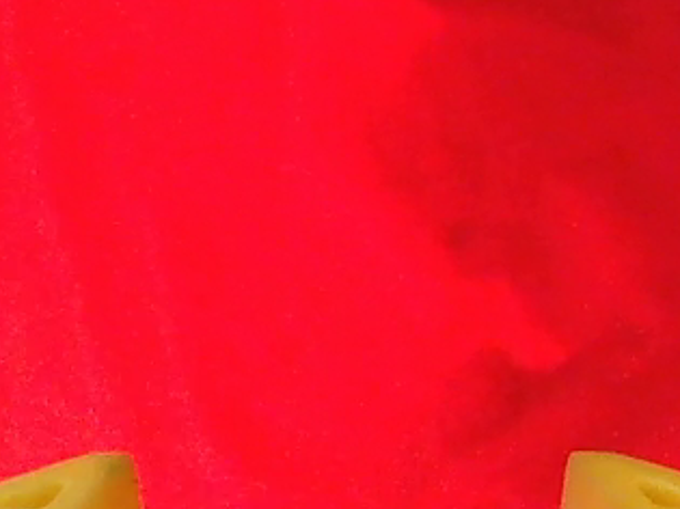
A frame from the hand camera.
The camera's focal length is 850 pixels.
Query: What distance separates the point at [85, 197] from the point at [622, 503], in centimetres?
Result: Estimated: 30 centimetres.
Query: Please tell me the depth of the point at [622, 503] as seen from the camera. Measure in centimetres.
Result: Depth: 8 centimetres.
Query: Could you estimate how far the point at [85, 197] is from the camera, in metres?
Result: About 0.35 metres from the camera.
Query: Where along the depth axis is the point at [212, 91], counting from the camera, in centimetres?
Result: It's 28 centimetres away.
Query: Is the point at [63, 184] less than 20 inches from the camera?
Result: yes
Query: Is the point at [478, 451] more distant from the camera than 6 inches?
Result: yes
